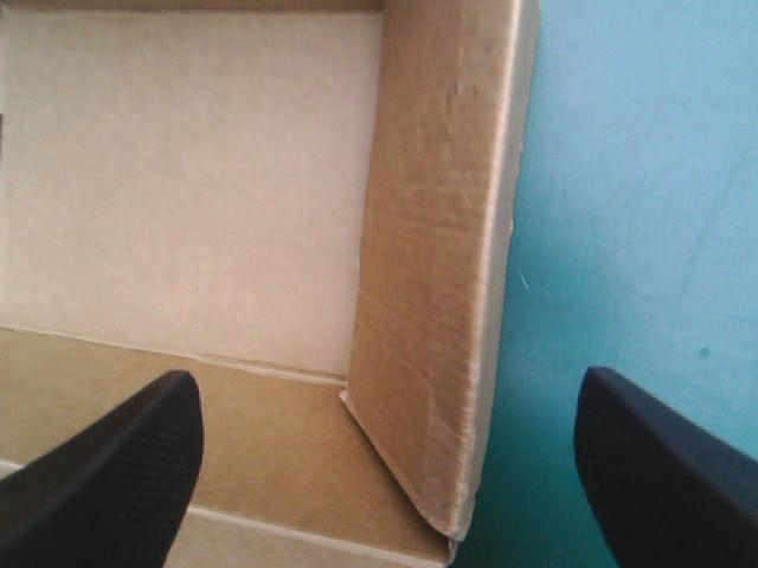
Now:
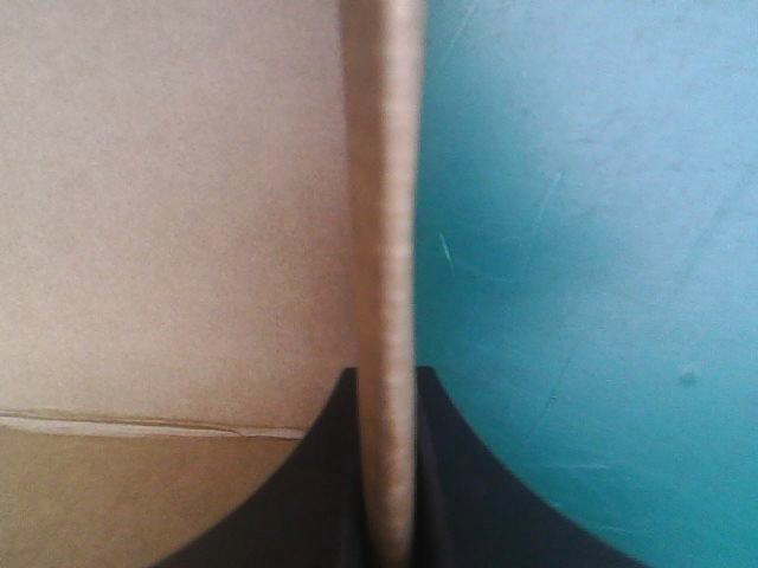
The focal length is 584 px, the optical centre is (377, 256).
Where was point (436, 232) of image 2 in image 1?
[517, 270]
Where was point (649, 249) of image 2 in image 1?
[657, 267]
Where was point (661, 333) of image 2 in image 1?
[677, 322]
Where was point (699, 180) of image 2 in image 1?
[680, 220]
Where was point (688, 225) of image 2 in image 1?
[680, 249]
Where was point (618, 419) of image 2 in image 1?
[659, 387]
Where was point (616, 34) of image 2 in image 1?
[612, 142]
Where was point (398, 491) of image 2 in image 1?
moved
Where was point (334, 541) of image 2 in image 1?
on the gripper
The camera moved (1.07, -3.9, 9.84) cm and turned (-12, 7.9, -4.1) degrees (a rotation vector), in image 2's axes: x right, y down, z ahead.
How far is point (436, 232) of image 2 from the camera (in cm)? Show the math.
Match in image 1: (517, 270)
Lens distortion: small
With the camera's turn undone = (517, 270) rotated by (12, -7.9, 4.1) degrees = (438, 155)
Parallax in y = 155 - 232 = -77 px
Pixels from centre = 155 - 256 = -101 px
Depth = (focal length × move down - pixels from centre × move ahead) / parallax = (584 × (-3.9) - (-101) × 9.84) / (-77) = (-2277.6 - (-993.84)) / (-77) = -1283.76 / (-77) = 16.7 cm
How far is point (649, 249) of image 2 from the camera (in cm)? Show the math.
Match in image 1: (657, 267)
Lens distortion: small
With the camera's turn undone = (657, 267) rotated by (12, -7.9, 4.1) degrees = (569, 163)
Parallax in y = 163 - 249 = -86 px
Pixels from centre = 163 - 256 = -93 px
Depth = (focal length × move down - pixels from centre × move ahead) / parallax = (584 × (-3.9) - (-93) × 9.84) / (-86) = (-2277.6 - (-915.12)) / (-86) = -1362.48 / (-86) = 15.8 cm
